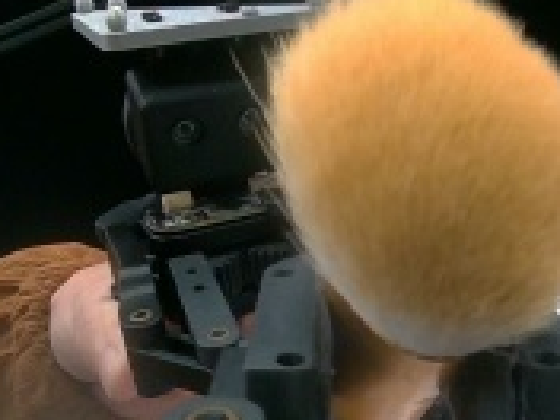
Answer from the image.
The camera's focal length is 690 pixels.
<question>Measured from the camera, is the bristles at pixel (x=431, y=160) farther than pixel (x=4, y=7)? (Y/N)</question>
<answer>N</answer>
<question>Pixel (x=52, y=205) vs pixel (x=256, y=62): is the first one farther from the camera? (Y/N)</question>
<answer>Y</answer>
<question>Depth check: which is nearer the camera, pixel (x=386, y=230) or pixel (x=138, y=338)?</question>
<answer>pixel (x=386, y=230)</answer>
